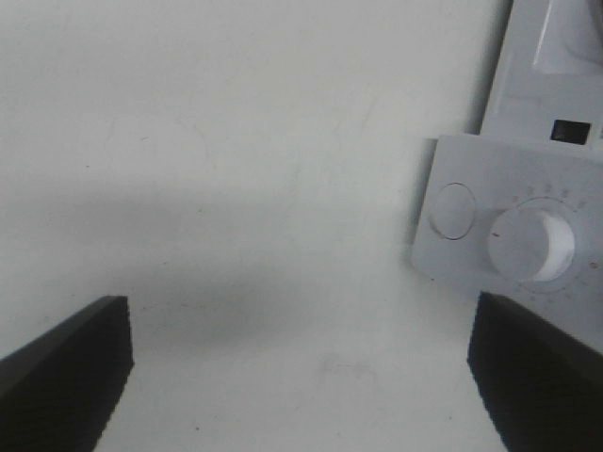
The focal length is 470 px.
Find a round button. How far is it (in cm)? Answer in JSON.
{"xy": [453, 209], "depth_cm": 29.6}
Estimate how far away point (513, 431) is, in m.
0.102
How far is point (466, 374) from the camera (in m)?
0.417
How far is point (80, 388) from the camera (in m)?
0.095
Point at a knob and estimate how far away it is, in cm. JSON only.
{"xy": [533, 246], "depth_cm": 22.6}
